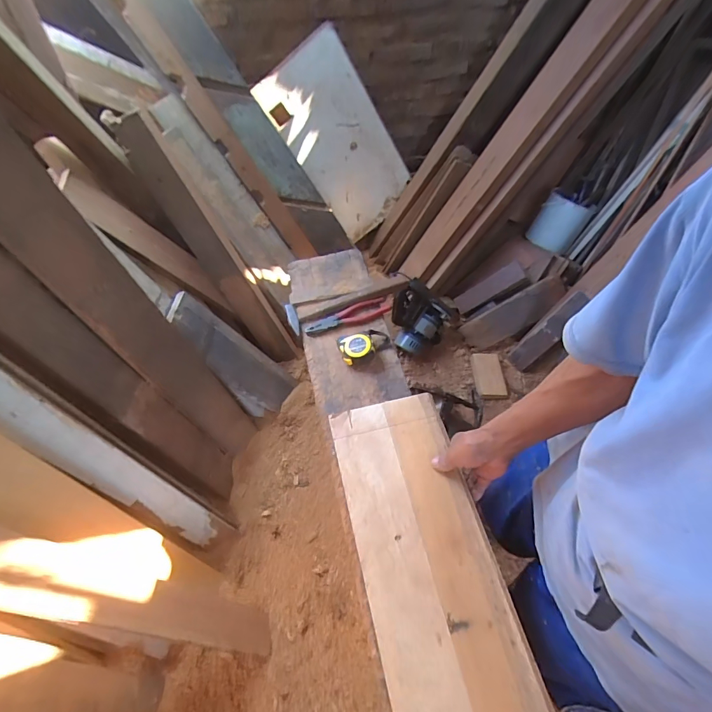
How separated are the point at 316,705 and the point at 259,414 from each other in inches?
27.95

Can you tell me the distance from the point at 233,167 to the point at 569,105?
3.310 feet

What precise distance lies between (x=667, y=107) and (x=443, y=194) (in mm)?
736

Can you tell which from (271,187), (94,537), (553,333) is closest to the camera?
(94,537)

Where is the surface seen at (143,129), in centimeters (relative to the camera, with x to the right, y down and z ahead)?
(-46.3, -49.4, 87.3)

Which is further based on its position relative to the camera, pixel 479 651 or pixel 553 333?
pixel 553 333

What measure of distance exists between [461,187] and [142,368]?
1199 mm

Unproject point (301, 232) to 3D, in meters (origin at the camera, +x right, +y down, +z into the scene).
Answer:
(-0.183, -0.415, 1.345)

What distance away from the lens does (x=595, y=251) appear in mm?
1482

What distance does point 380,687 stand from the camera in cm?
54.2

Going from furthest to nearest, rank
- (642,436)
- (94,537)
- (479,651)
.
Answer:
1. (94,537)
2. (479,651)
3. (642,436)

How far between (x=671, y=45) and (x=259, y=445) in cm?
183.0

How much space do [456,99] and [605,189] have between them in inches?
25.95

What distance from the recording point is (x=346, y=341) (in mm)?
800

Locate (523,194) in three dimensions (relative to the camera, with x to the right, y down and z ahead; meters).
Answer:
(0.605, -0.584, 1.445)

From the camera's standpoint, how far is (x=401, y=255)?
1690mm

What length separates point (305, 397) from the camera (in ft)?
4.310

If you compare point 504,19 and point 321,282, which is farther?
point 504,19

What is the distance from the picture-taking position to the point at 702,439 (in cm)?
25.1

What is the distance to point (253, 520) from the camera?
3.545 feet

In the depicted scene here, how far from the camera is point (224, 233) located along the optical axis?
1082 mm

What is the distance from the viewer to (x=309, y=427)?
1263 mm

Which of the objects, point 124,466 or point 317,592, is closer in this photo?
point 124,466
